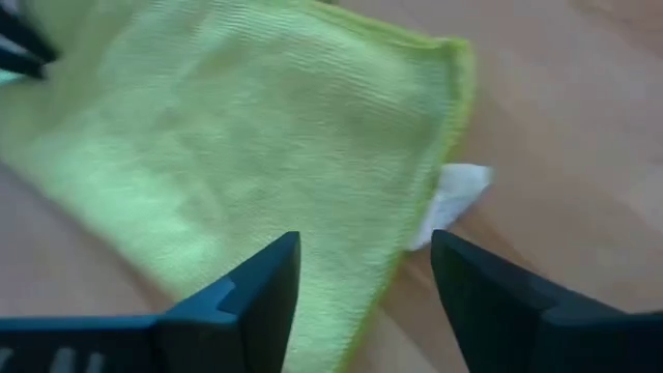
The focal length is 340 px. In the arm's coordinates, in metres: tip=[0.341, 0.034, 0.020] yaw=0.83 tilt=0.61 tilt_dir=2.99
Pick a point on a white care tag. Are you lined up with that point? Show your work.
White care tag: pixel (450, 202)
Where the gripper would land if lowered vertically: (389, 244)
Error right in the picture ≈ 0.024 m
Error up in the picture ≈ 0.017 m
Picture right, in the arm's axes = (cos(yaw), sin(yaw)) = (cos(0.83), sin(0.83)) = (0.675, 0.738)
Picture up, in the arm's axes = (-sin(yaw), cos(yaw)) = (-0.738, 0.675)
Move = error right × picture right + error up × picture up = 0.024 × (0.675, 0.738) + 0.017 × (-0.738, 0.675) = (0.004, 0.029) m
New position = tip + move = (0.341, 0.034) + (0.004, 0.029) = (0.345, 0.063) m
Distance to move = √(0.004² + 0.029²) = 0.029 m
Lined up (within 0.02 m)? 0.029 ≥ 0.02, so no
